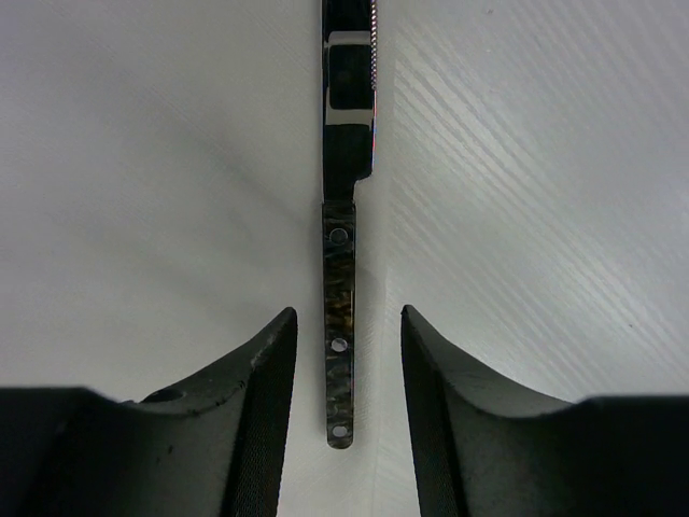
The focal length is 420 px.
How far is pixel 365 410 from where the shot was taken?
198 mm

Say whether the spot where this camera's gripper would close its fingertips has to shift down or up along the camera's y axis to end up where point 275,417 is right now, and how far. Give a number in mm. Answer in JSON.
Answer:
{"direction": "down", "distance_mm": 20}

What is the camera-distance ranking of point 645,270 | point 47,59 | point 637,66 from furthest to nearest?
point 645,270
point 637,66
point 47,59

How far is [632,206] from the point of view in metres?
0.175

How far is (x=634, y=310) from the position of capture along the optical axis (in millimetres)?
198

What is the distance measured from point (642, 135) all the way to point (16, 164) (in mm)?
226

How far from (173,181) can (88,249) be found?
4.1 cm

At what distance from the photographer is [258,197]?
6.00 inches

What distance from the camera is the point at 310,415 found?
195 mm

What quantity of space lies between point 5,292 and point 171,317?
2.30 inches

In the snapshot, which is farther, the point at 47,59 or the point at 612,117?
the point at 612,117

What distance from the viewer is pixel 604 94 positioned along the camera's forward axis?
15.5 centimetres

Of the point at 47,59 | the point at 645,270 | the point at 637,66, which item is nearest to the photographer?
the point at 47,59

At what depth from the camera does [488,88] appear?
148mm

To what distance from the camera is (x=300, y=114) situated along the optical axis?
0.143m

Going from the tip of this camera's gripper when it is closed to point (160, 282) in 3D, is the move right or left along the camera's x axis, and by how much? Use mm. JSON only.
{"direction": "left", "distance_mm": 71}

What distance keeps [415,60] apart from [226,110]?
0.065 meters

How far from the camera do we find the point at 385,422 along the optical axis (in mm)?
203

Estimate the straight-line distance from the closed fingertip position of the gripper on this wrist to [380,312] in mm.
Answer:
33

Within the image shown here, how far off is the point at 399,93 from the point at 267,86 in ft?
0.147

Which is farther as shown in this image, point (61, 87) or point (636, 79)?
point (636, 79)

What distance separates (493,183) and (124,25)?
13.5 centimetres

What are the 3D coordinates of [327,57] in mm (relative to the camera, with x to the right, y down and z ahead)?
(-7, -64, 132)

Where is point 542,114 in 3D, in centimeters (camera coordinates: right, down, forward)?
(7.1, -5.4, 15.4)

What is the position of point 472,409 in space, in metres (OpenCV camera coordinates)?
(0.019, 0.023, 0.065)

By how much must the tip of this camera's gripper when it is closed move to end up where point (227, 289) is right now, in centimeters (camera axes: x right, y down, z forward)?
(-4.6, -0.7, 1.5)
